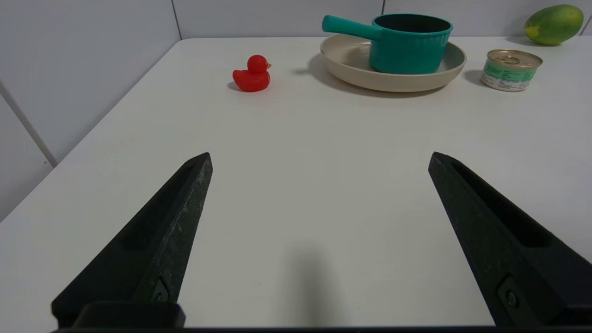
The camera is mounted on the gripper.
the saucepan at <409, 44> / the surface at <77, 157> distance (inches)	16.3
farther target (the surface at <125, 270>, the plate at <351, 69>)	plate at <351, 69>
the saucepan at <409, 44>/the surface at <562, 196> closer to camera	surface at <562, 196>
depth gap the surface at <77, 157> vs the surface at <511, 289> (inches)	9.0
